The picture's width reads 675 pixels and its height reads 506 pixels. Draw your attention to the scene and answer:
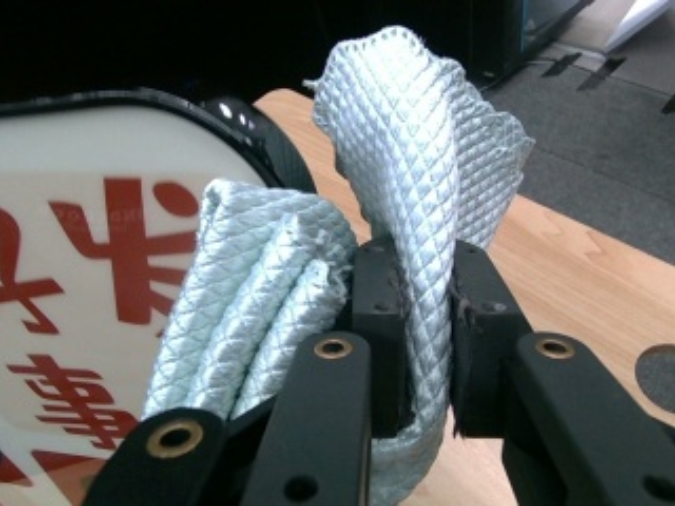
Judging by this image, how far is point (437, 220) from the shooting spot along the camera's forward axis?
89mm

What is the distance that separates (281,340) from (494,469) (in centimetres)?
26.1

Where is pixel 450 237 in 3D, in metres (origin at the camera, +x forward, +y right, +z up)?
(0.089, 0.022, 0.003)

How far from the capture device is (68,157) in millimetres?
94

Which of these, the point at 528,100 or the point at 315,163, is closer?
the point at 315,163

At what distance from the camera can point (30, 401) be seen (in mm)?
157

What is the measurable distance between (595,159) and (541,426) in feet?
4.670

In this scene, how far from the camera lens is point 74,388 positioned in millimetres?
145

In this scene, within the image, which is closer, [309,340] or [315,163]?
[309,340]

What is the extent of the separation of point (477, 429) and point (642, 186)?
1356 mm

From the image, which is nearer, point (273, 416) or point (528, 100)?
point (273, 416)

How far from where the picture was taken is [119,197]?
0.097m

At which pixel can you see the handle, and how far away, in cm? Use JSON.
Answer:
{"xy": [422, 190], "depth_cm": 9.0}

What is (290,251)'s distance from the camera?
0.087 m

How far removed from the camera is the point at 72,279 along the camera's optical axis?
4.50 inches

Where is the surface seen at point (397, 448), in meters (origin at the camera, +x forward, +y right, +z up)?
(0.084, 0.011, -0.036)

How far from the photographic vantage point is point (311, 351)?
7.0 centimetres

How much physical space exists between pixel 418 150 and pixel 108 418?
0.129 metres
